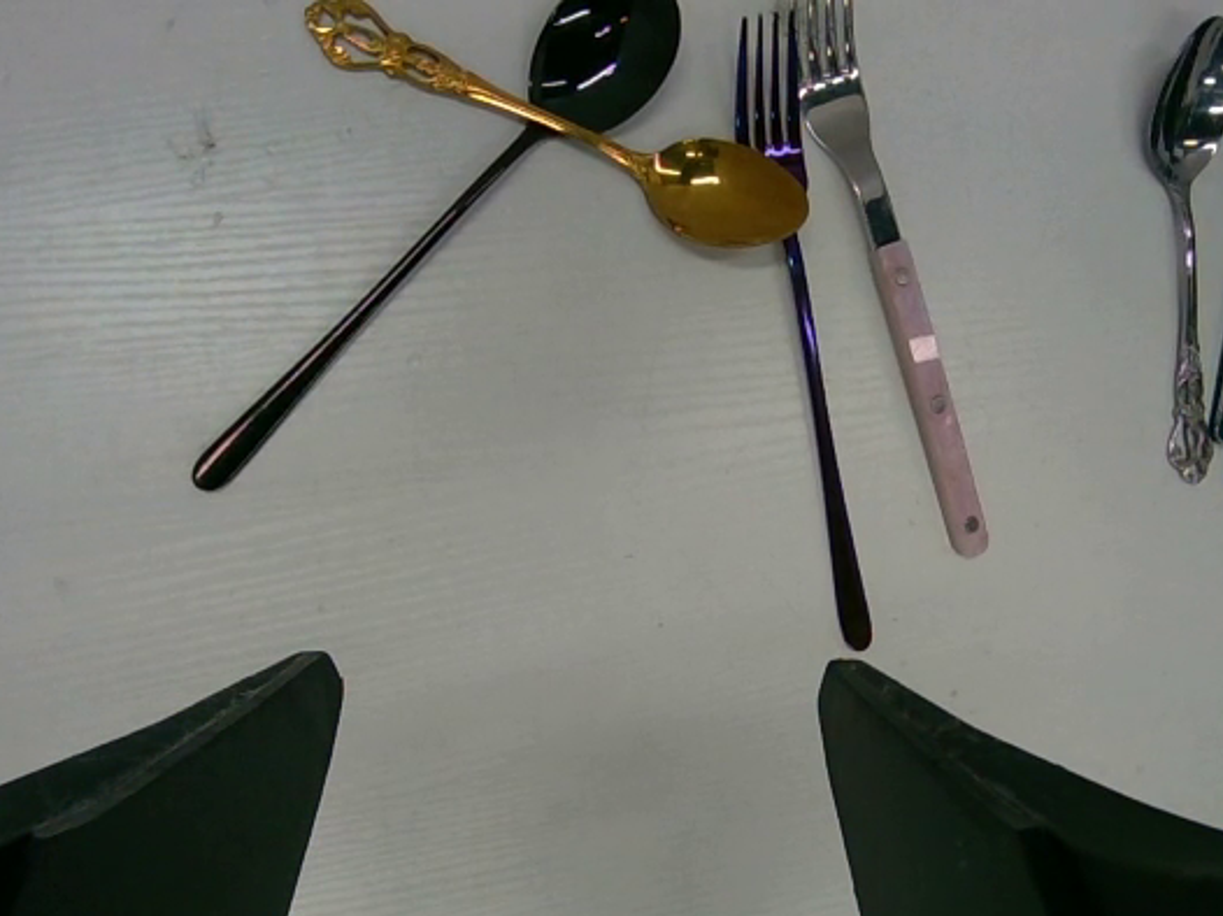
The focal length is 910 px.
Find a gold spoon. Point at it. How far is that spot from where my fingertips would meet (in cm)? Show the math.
Where the fingertips would meet: pixel (577, 676), depth ≈ 14.9 cm
Gold spoon: pixel (721, 196), depth ≈ 28.6 cm
Forward = object depth − fingertip depth = 28.6 − 14.9 = 13.7 cm
Right of the fingertips ≈ 4.0 cm
Down from the fingertips ≈ -13.6 cm
Total distance = √(forward² + right² + down²) = √(13.7² + 4.0² + (-13.6)²) = 19.7 cm
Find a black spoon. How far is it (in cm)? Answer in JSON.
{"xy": [603, 56], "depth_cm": 27.3}
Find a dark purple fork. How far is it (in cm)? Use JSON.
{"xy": [784, 140], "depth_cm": 30.0}
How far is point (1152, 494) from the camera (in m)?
0.35
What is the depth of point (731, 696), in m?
0.32
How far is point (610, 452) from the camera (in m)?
0.30
